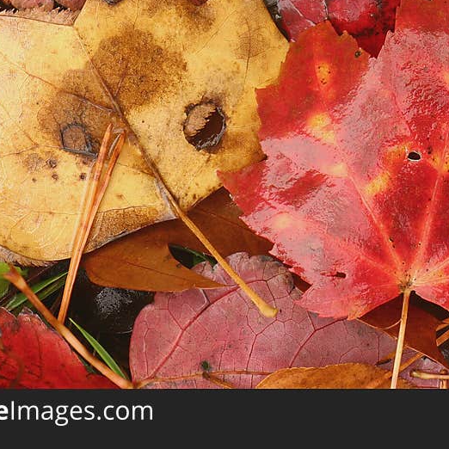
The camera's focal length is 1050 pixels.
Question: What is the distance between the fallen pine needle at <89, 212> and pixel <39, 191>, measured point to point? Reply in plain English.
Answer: Straight-line distance, the fallen pine needle at <89, 212> to pixel <39, 191>: 0.5 inches.

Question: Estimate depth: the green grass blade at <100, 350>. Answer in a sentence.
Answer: Along the camera's viewing axis, the green grass blade at <100, 350> is 10.6 inches out.

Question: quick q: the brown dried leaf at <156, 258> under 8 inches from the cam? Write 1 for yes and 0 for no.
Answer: 0

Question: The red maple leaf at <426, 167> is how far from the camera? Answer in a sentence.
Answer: From where the picture was taken, the red maple leaf at <426, 167> is about 9.7 inches away.

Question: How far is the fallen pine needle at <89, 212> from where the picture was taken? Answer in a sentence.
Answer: The camera's distance to the fallen pine needle at <89, 212> comes out to 10.4 inches.

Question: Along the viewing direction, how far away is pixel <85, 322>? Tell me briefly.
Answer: Measured from the camera, pixel <85, 322> is 11.0 inches away.

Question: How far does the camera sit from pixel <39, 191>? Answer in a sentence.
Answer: In this image, the depth of pixel <39, 191> is roughly 10.3 inches.

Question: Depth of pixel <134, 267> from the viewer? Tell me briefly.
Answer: Pixel <134, 267> appears at a camera distance of 10.5 inches.

